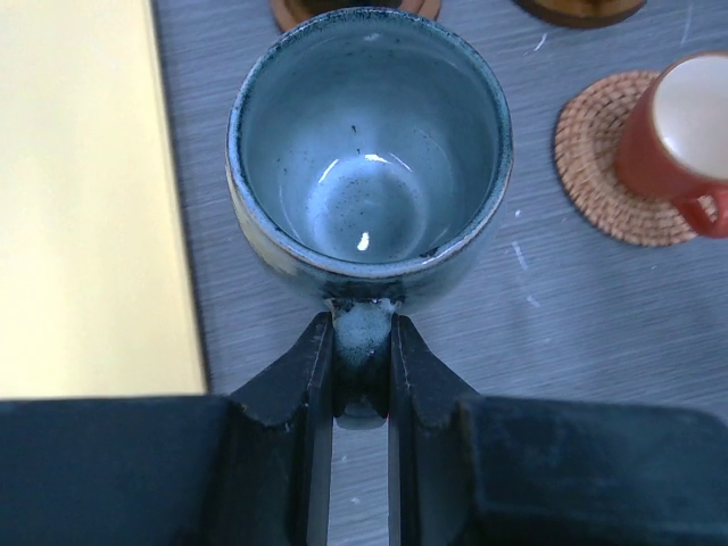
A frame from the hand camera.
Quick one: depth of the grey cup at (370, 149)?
It's 6 in away.
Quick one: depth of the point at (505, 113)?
It's 5 in away.
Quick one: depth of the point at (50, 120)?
It's 10 in away.
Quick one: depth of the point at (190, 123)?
It's 10 in away.
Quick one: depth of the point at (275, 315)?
It's 10 in away.
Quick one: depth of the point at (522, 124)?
It's 10 in away.
